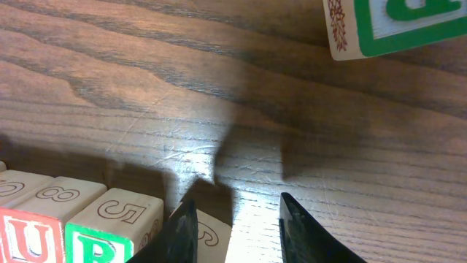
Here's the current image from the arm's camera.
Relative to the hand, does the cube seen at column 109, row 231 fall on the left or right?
left
